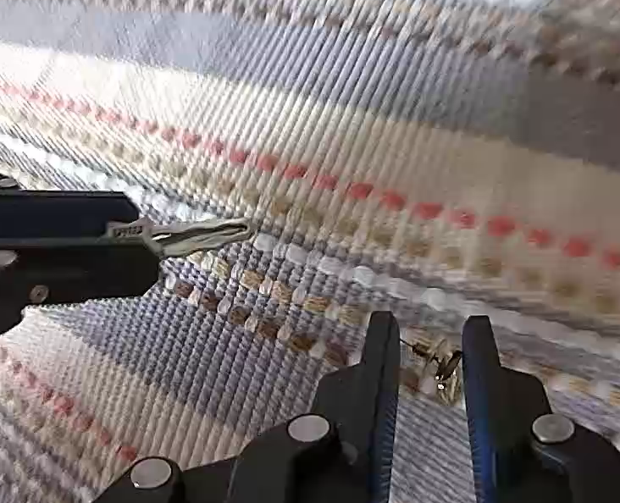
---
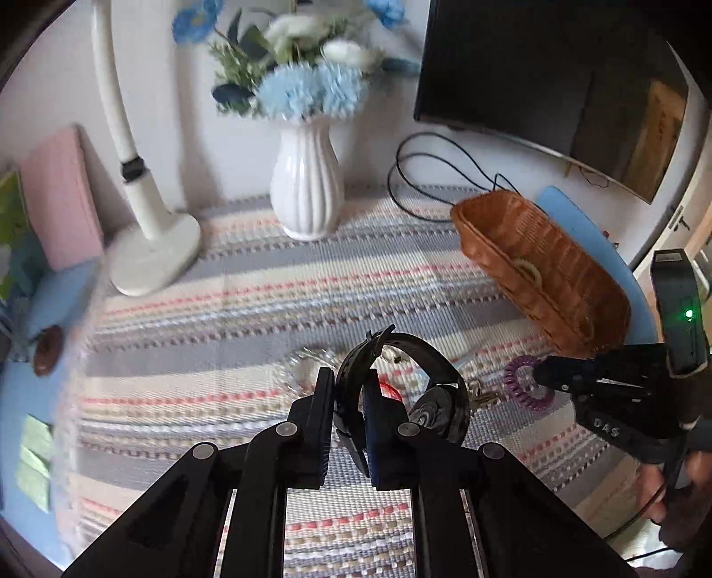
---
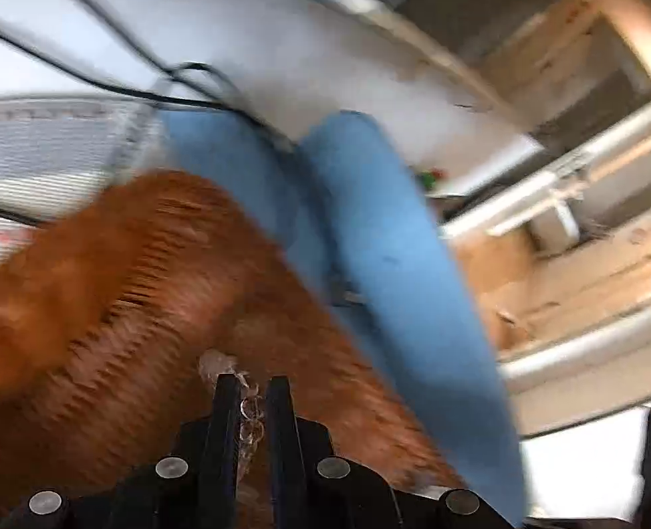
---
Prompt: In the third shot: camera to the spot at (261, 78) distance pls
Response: ~29.2 cm

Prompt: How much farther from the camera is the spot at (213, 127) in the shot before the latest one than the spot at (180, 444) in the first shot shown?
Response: 12.8 cm

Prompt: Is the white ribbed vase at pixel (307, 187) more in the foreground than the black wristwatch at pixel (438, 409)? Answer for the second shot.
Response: no

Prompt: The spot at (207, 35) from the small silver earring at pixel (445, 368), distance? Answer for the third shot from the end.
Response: ~18.2 cm

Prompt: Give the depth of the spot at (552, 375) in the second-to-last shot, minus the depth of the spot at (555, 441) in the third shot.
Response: -144.5 cm

